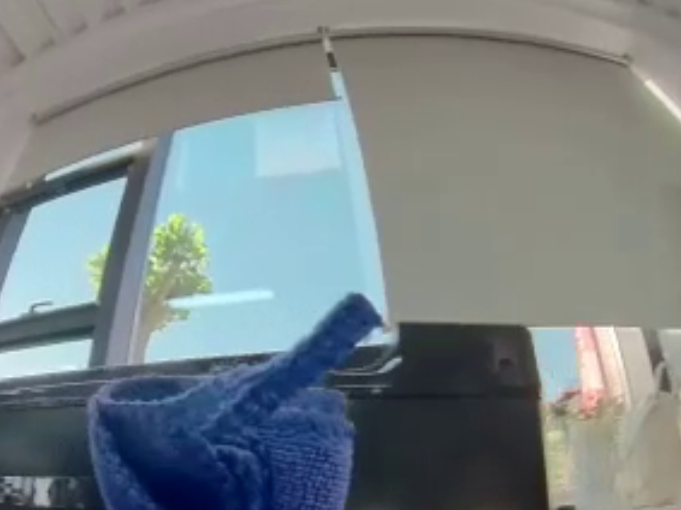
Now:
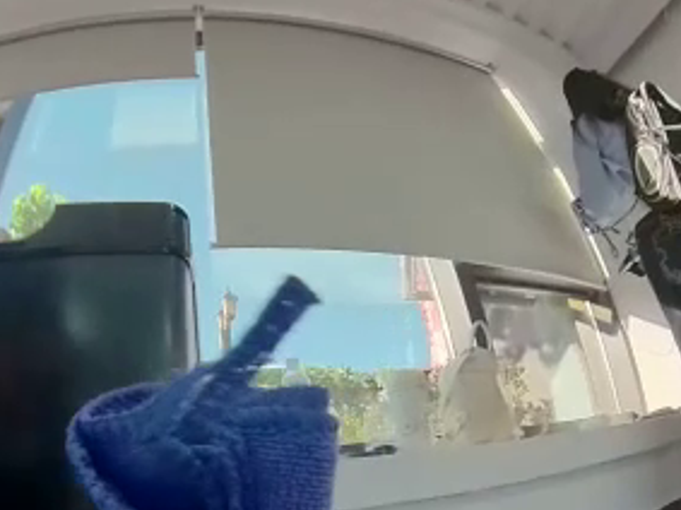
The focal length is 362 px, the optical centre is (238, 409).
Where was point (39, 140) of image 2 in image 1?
[184, 174]
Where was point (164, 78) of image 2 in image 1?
[302, 104]
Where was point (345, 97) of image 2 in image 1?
[490, 109]
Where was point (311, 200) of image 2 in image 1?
[473, 226]
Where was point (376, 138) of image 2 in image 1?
[530, 152]
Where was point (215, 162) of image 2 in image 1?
[367, 188]
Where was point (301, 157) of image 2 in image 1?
[457, 178]
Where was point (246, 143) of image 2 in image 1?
[397, 166]
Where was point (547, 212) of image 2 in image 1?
out of view
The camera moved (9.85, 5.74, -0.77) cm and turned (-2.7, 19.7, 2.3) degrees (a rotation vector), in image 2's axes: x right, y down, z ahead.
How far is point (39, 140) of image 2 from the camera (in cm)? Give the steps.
Match in image 1: (184, 174)
Lens distortion: too large to triangulate
Depth ≈ 114.9 cm
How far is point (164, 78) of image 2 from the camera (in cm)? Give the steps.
Match in image 1: (302, 104)
Lens distortion: too large to triangulate
Depth ≈ 114.0 cm
